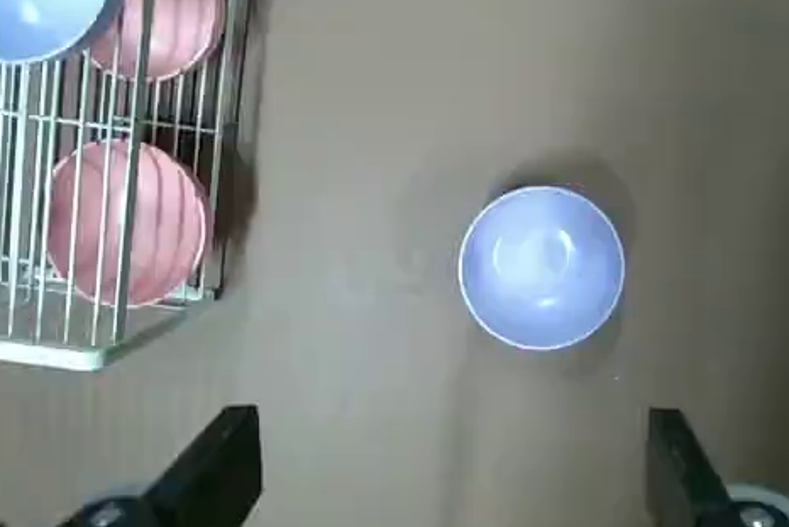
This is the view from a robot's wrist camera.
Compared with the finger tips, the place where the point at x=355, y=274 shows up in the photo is higher.
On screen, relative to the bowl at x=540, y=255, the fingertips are lower.
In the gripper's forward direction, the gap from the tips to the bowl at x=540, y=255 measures 0.432 metres.
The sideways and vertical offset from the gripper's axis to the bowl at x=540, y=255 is 0.044 metres right and 0.048 metres down.
